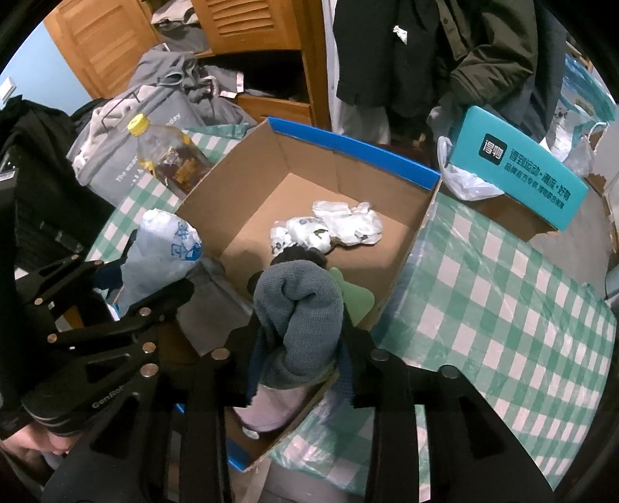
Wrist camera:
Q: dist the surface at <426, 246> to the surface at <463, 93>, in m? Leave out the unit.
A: 0.299
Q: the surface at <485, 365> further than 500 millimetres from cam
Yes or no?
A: no
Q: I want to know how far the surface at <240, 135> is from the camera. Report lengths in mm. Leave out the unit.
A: 550
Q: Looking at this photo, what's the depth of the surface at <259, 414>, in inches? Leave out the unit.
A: 7.1
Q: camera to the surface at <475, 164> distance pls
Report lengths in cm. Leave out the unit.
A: 34.8
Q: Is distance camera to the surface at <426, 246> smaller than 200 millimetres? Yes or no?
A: no
